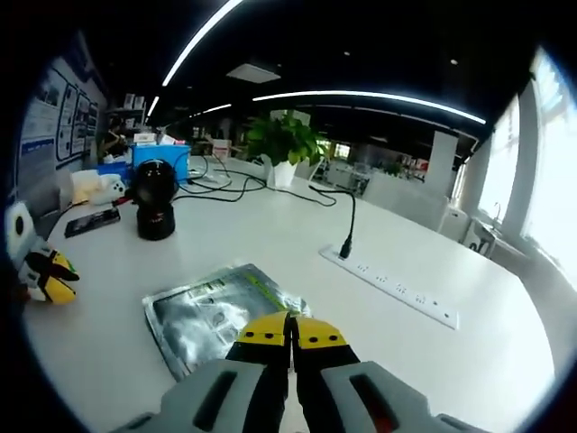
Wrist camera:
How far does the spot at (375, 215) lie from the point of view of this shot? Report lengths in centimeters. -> 68.1 cm.
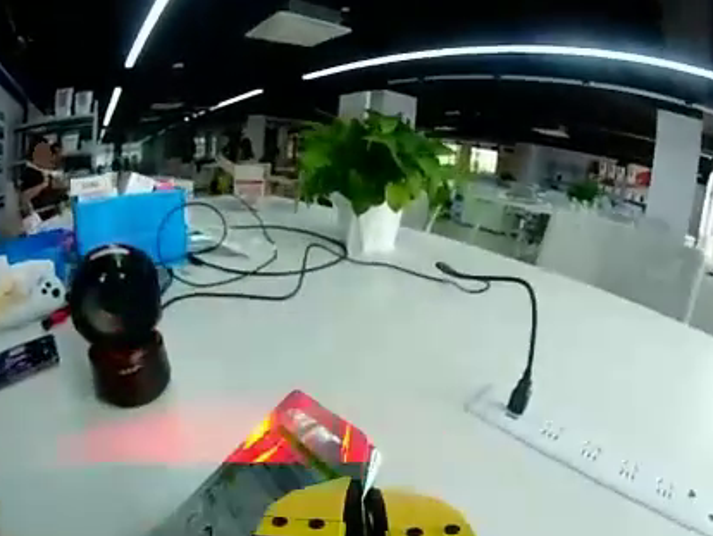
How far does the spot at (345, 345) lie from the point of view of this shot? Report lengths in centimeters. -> 40.5 cm.
